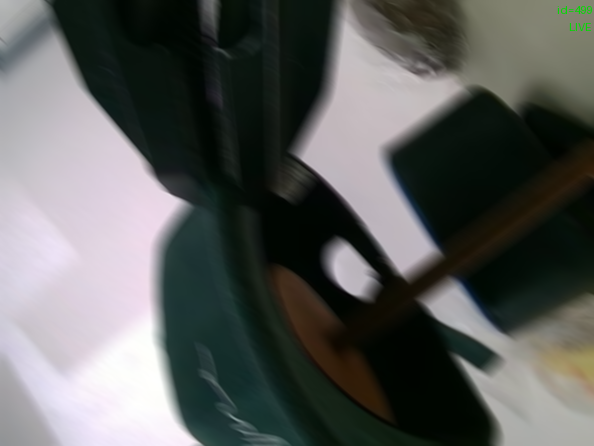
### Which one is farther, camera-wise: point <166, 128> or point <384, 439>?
point <384, 439>

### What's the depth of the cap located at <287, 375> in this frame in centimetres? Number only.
7.9

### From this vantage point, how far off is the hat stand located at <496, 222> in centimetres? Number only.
19.2

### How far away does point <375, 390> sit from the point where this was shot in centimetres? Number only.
19.7

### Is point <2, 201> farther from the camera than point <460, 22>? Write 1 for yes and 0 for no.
1

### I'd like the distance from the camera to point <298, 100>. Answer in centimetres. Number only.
6.7

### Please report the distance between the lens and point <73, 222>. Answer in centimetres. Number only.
74.0

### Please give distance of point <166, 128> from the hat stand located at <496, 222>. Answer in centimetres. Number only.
16.1

